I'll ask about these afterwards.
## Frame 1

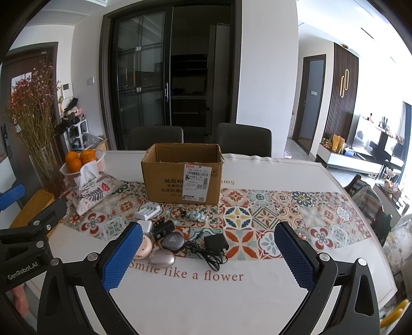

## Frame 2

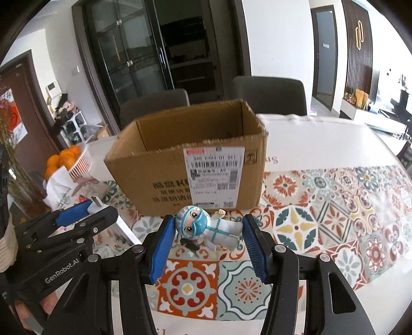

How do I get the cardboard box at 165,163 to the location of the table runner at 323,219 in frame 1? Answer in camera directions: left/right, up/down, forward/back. right by 538 mm, then down by 189 mm, then forward by 23 mm
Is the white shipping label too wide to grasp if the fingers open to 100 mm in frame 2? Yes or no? no
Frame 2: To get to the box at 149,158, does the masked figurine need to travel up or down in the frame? up
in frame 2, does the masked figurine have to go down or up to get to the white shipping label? up
